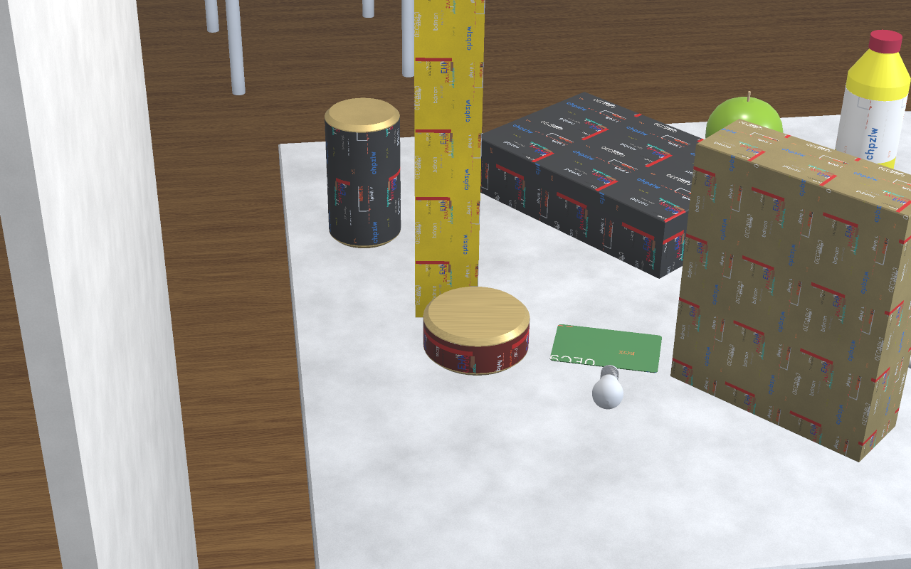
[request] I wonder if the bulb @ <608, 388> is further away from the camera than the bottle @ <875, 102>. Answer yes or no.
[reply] No
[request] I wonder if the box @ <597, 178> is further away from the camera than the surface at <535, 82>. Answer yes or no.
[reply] No
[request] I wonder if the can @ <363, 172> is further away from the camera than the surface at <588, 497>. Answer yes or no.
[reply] Yes
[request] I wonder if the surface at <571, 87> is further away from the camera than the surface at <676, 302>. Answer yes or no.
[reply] Yes
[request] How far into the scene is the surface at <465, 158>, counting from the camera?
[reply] 110 centimeters
